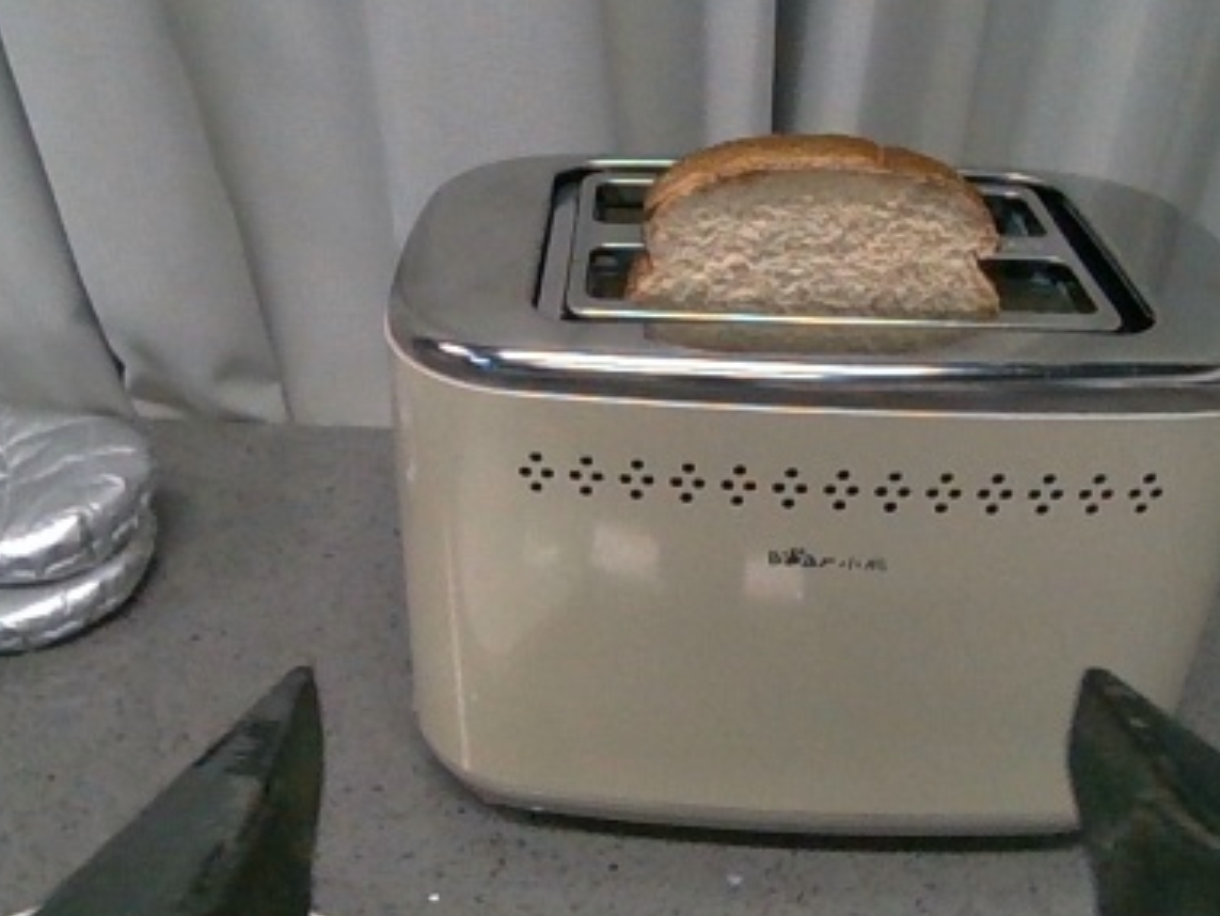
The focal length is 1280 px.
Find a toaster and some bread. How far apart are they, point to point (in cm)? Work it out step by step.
Toaster: pixel (763, 574), depth: about 35.3 cm
Bread: pixel (782, 222), depth: about 35.0 cm
Offset in the image plane: about 9.7 cm
Depth offset = 35.3 - 35.0 = 0.3 cm
Straight-line distance = sqrt(offset in the image plane^2 + depth offset^2) = sqrt(9.7^2 + 0.3^2) = 9.7 cm
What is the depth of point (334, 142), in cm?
58.6
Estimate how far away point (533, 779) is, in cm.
40.3
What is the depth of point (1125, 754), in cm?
9.0
